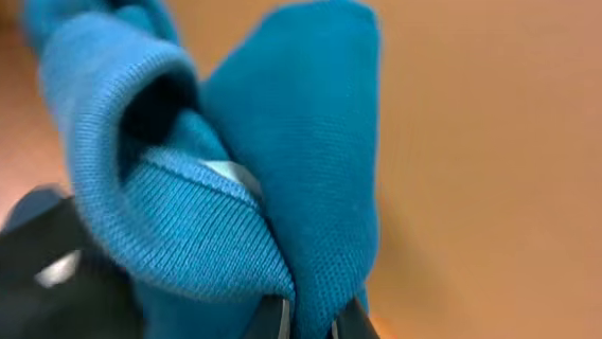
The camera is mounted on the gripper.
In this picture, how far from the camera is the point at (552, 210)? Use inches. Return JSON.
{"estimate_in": 12}
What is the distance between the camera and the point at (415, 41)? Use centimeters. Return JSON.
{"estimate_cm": 32}
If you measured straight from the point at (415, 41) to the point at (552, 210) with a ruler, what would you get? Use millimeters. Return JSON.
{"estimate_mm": 196}
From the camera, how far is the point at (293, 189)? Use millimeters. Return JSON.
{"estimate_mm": 89}
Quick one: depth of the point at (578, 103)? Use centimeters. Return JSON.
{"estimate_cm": 26}
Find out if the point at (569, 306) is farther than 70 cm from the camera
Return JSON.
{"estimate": false}
